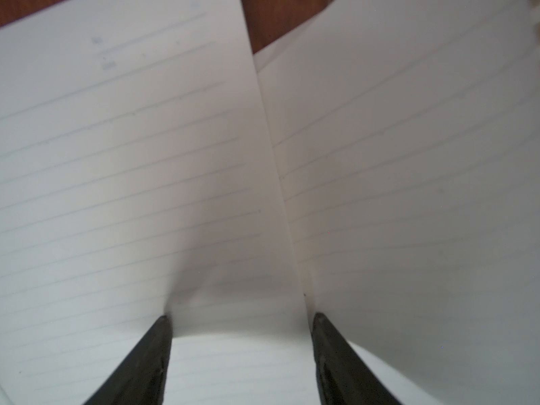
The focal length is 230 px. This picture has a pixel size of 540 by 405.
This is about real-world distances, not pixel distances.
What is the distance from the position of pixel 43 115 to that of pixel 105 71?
0.026m

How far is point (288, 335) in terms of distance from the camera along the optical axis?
0.333ft

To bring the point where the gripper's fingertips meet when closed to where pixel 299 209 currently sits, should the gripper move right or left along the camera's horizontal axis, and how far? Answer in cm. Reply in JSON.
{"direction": "right", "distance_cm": 2.0}

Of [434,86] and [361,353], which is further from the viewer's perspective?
[361,353]

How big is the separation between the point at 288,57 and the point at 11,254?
12.3 cm

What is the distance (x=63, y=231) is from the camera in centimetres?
7.8

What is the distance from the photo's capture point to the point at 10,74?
0.206 feet

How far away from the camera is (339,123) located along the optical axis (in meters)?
0.078

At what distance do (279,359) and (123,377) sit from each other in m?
0.067

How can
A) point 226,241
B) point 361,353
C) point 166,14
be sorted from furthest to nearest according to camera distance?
1. point 361,353
2. point 226,241
3. point 166,14

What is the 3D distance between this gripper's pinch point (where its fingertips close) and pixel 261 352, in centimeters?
1.6

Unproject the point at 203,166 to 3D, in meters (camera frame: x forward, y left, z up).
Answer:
(0.077, 0.024, 0.012)

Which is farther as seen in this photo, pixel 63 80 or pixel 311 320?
pixel 311 320

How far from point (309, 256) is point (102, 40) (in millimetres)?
97

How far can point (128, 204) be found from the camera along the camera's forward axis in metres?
0.078

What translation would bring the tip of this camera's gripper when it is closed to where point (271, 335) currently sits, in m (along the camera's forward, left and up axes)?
(0.006, -0.010, -0.005)

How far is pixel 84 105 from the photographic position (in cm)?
6.7

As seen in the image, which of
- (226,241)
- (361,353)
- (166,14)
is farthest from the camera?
(361,353)

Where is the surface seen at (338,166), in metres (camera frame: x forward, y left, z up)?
(0.082, -0.023, 0.012)

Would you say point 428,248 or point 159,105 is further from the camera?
point 428,248

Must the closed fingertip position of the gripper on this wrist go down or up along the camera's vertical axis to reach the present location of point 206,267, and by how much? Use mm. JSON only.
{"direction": "up", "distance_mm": 26}

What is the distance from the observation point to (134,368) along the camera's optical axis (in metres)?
0.064

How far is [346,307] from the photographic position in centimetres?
10.0

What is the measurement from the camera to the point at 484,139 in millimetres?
82

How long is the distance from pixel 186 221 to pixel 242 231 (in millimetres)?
21

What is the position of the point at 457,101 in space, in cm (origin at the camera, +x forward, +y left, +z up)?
(7.8, -5.8, 3.0)
